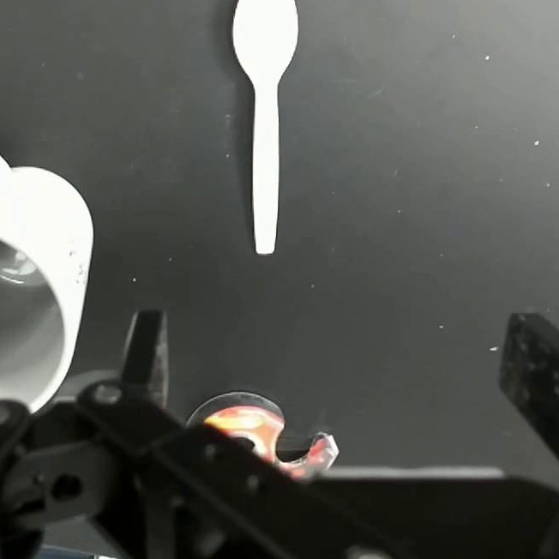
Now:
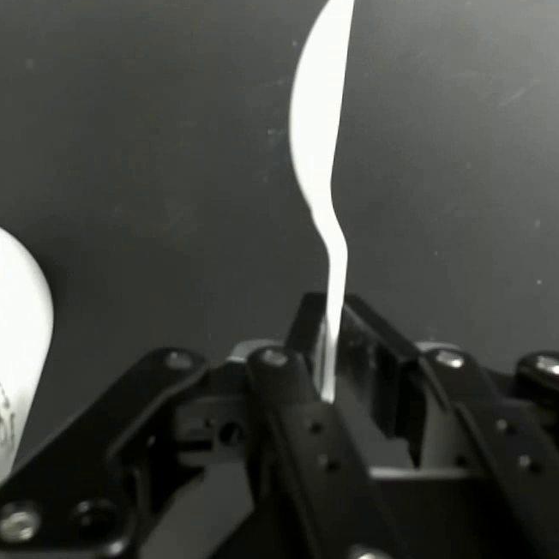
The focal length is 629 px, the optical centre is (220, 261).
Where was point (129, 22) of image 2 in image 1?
[140, 50]
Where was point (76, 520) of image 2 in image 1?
on the gripper
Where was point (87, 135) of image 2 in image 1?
[114, 119]
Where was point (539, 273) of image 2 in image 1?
[398, 205]
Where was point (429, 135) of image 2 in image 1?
[325, 118]
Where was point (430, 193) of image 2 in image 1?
[327, 154]
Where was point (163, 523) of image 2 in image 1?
on the gripper
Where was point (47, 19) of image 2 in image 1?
[91, 49]
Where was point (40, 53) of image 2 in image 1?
[86, 69]
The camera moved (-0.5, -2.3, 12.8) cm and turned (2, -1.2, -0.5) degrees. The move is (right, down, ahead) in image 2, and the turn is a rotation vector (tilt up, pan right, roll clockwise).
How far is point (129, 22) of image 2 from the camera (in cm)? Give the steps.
Match in image 1: (140, 50)
Lens distortion: small
With the camera's turn undone = (140, 50) rotated by (-2, 1.2, 0.5) degrees = (156, 74)
Parallax in y = 74 - 22 = 52 px
Pixels from centre = 74 - 261 = -187 px
Depth = (focal length * move down - pixels from centre * move ahead) / parallax = (629 * (-2.3) - (-187) * 12.8) / 52 = (-1446.7 - (-2393.6)) / 52 = 946.9 / 52 = 18.2 cm
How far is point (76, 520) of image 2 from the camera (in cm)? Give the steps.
Match in image 1: it moves with the camera, so can't triangulate
Depth: about 8.6 cm
